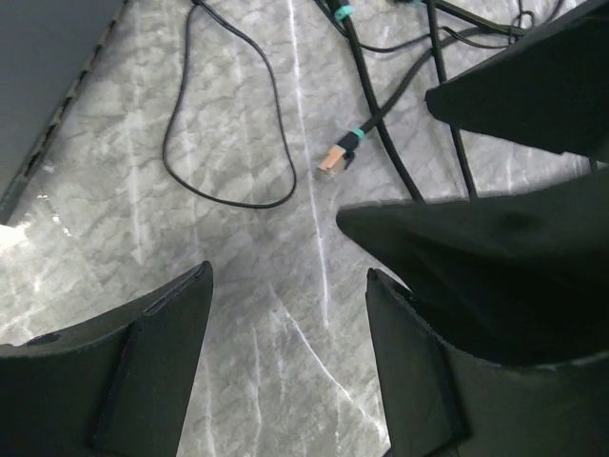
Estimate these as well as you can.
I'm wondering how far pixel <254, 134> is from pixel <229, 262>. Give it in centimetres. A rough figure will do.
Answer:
8 centimetres
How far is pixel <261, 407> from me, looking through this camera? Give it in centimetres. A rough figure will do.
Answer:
21 centimetres
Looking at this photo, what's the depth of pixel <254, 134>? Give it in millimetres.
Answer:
222 millimetres
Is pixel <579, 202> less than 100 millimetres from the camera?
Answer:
yep
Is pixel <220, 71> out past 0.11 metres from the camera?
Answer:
yep
